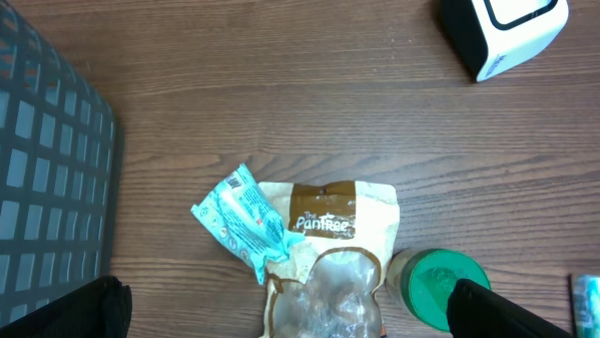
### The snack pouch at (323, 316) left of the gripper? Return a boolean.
False

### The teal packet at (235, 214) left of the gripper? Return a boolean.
True

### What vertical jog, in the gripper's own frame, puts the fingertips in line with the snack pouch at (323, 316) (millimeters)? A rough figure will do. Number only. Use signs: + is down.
182

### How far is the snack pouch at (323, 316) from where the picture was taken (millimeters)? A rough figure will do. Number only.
313

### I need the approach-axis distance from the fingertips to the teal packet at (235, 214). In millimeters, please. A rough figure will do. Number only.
215

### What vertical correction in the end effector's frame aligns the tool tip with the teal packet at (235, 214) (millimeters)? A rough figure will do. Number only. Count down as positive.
105

